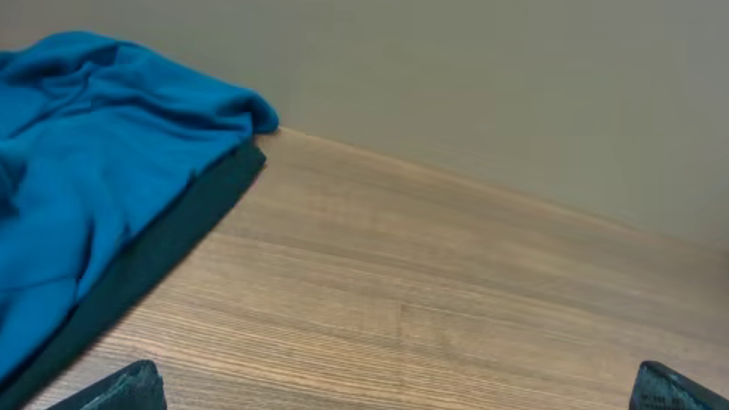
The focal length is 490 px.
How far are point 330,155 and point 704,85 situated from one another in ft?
1.515

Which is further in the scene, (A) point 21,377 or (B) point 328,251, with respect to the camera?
(B) point 328,251

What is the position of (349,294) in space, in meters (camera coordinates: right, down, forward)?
(-0.011, 0.069, 0.377)

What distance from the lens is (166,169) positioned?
0.416m

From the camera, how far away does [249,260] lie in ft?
1.241

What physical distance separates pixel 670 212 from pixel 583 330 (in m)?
0.350

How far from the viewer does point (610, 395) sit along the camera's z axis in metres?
0.360

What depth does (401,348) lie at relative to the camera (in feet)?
1.126

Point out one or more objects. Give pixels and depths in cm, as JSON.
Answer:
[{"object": "plain beige wall", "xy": [521, 64], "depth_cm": 55.4}]

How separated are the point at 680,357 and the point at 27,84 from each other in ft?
2.127

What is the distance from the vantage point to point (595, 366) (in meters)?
0.385

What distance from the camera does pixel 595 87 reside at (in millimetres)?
564

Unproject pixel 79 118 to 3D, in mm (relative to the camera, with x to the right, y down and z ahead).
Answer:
(-242, -74, 432)

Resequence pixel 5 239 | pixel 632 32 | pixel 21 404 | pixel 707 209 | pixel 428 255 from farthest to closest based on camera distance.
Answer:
pixel 707 209 → pixel 632 32 → pixel 428 255 → pixel 5 239 → pixel 21 404

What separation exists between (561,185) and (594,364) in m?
0.308

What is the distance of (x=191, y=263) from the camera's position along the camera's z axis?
14.07 inches

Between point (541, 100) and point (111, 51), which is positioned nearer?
point (111, 51)

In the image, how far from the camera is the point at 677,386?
0.251 feet
